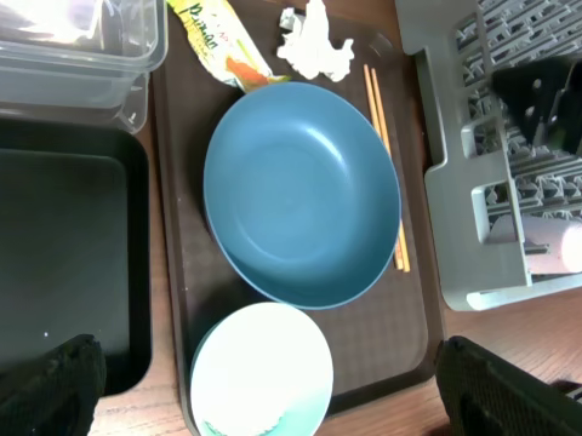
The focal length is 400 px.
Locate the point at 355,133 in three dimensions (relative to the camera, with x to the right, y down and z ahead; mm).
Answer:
(64, -84, 396)

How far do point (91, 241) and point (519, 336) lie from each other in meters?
0.531

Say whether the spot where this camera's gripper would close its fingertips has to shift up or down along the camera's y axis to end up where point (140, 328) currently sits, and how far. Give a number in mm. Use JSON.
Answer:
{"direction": "down", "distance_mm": 49}

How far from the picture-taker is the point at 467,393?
3.29 inches

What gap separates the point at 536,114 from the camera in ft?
0.975

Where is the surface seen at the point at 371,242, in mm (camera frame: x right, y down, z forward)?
(77, 24, 386)

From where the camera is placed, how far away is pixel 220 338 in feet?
0.973

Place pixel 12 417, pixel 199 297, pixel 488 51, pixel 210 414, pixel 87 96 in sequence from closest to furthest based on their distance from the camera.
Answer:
pixel 12 417
pixel 87 96
pixel 210 414
pixel 199 297
pixel 488 51

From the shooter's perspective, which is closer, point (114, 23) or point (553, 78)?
point (553, 78)

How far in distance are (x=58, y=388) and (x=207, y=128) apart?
302 mm

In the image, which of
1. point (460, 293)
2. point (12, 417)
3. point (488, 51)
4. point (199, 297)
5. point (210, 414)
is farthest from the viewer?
point (460, 293)

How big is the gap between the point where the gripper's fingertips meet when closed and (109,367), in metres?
0.241

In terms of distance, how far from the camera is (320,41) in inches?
15.41

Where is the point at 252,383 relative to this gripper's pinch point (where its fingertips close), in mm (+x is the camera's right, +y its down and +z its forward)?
(-26, 104, 230)

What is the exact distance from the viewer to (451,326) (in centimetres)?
47.1

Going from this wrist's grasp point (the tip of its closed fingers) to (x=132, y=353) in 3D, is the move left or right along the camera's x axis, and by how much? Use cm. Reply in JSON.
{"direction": "left", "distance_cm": 11.3}

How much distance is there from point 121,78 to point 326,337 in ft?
0.938

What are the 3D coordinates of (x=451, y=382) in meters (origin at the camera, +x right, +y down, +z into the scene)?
(0.036, 0.037, 0.091)

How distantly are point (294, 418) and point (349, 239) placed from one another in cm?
16.9

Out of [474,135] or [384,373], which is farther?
[474,135]

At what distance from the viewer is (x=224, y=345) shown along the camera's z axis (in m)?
0.309

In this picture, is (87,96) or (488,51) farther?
(488,51)

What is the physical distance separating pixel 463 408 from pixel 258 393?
0.270 metres

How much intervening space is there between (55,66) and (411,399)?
443 millimetres

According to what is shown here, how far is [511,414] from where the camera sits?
69 mm

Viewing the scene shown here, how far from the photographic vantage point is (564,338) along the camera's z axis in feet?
1.915

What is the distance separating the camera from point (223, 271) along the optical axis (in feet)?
1.119
